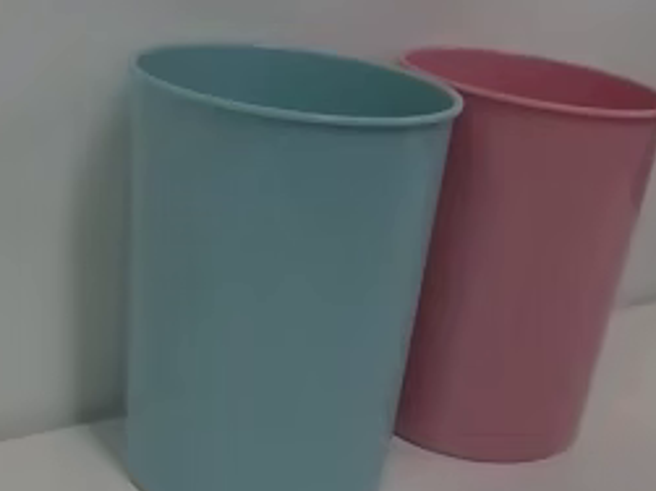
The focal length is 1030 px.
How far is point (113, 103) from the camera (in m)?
0.541
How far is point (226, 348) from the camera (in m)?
0.484
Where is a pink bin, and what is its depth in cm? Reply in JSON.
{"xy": [542, 194], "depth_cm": 55.4}
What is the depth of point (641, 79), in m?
0.780
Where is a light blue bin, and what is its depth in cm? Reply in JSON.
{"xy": [275, 246], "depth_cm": 45.9}
